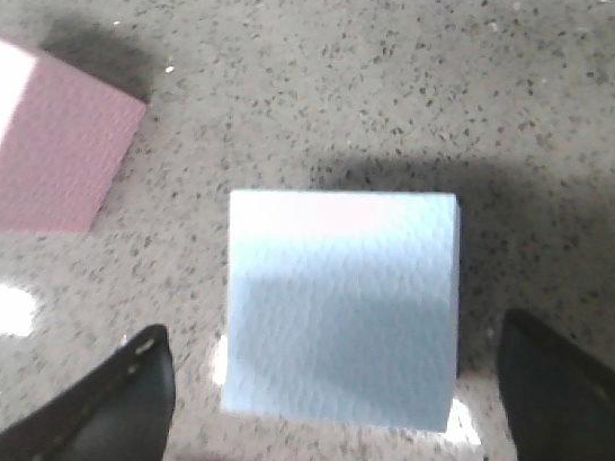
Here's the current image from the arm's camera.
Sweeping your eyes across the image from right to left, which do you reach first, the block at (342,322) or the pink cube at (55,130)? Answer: the block
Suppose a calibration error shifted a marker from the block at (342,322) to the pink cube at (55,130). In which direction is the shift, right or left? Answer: left
